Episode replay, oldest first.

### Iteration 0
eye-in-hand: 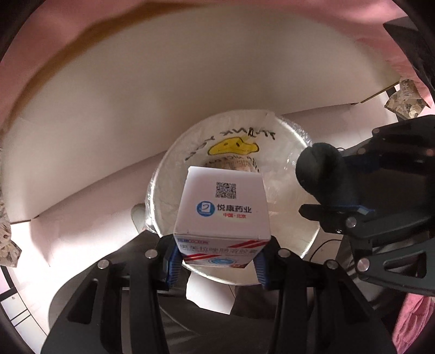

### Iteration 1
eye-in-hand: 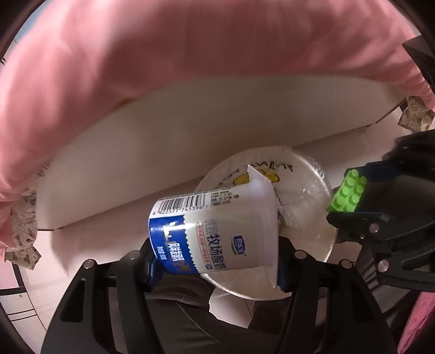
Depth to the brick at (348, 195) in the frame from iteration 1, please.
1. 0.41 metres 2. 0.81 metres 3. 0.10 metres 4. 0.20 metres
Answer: 3
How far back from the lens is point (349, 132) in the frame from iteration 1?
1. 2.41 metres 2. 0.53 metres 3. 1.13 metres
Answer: 2
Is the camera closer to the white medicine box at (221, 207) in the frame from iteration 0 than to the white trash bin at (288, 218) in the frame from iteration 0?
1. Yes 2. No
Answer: 1
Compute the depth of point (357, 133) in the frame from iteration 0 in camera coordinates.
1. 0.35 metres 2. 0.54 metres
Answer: 2
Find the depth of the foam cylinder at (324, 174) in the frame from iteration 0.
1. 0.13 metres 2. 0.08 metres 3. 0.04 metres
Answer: 2
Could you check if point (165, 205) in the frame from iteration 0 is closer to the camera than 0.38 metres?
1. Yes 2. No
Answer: 1
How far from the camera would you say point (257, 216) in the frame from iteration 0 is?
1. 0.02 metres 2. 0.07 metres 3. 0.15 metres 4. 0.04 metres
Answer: 2
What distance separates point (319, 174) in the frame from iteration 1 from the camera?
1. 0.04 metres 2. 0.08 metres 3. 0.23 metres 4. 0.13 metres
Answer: 3
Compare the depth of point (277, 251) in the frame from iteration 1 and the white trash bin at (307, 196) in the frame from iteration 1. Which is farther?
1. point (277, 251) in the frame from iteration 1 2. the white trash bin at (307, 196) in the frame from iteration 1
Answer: 2
